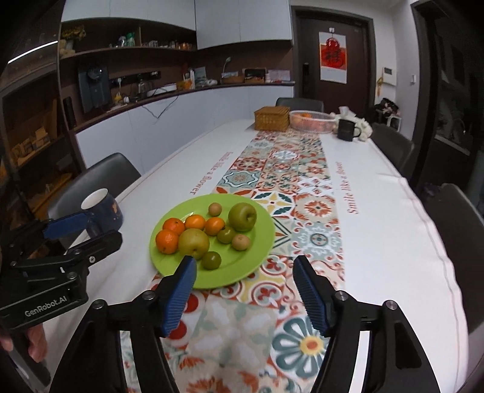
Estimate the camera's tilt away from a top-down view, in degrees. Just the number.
55
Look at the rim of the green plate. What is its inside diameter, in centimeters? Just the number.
20.2
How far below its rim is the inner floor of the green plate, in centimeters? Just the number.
1.6
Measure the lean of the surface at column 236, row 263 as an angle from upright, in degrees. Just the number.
69
